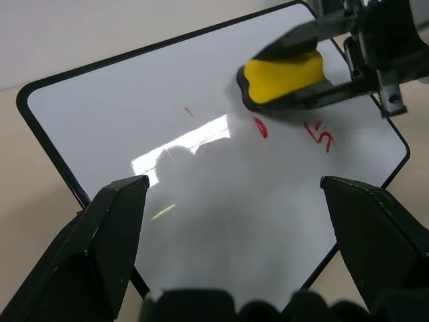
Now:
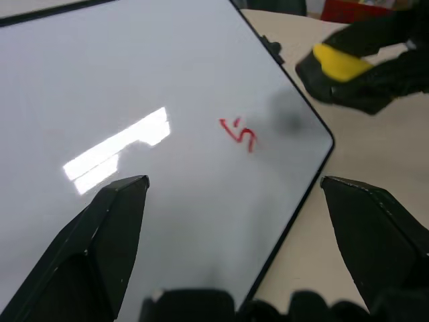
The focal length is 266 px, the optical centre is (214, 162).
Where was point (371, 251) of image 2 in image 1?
on the gripper
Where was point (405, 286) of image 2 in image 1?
on the gripper
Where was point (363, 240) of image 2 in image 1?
on the gripper
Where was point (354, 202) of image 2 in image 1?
on the gripper
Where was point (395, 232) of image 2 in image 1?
on the gripper
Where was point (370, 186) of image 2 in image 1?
on the gripper
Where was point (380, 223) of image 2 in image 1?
on the gripper
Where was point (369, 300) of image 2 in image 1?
on the gripper
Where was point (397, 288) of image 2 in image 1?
on the gripper
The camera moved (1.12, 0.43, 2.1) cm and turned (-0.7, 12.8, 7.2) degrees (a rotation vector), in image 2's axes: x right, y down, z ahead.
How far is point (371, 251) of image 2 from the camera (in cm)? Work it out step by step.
Match in image 1: it moves with the camera, so can't triangulate
Estimated depth ≈ 7.2 cm
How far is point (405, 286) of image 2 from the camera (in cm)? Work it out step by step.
Match in image 1: it moves with the camera, so can't triangulate
Estimated depth ≈ 6.1 cm
